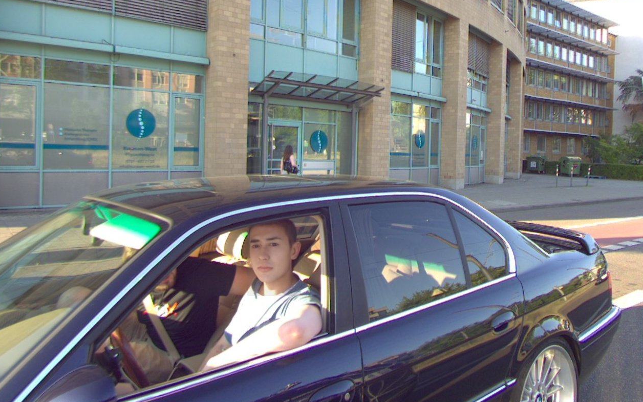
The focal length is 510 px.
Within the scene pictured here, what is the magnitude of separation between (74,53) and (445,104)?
45.5ft

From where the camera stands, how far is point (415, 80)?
18990 mm

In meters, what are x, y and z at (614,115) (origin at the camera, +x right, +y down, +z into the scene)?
(35.28, -9.78, 58.27)

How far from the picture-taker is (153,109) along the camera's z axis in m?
12.8

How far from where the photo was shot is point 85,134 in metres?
12.0

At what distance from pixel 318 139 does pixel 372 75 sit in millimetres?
2733

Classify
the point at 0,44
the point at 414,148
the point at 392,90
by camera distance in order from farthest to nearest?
1. the point at 414,148
2. the point at 392,90
3. the point at 0,44

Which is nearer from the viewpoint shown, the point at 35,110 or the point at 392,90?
the point at 35,110

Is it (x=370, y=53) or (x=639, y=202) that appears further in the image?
(x=639, y=202)

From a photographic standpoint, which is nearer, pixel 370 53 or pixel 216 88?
pixel 216 88

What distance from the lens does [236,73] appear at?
1308cm

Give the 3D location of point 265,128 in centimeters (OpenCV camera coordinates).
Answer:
(-150, -191, 1392)

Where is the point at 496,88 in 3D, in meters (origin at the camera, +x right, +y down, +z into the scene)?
(8.77, -5.37, 24.50)

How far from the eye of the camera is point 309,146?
615 inches

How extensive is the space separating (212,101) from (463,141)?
11.5 m

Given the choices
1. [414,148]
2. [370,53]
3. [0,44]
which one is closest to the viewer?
[0,44]

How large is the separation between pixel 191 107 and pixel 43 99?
3.26 m

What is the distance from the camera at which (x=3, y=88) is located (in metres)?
11.2

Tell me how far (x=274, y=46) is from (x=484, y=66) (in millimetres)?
13224

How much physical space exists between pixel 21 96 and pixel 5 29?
135cm

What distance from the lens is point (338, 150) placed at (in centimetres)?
1657

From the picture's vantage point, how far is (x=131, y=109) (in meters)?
12.5

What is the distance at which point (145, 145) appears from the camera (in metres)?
12.7
